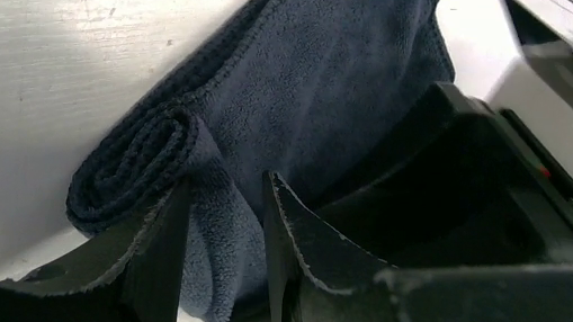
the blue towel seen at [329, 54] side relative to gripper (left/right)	right
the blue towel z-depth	7.1 in
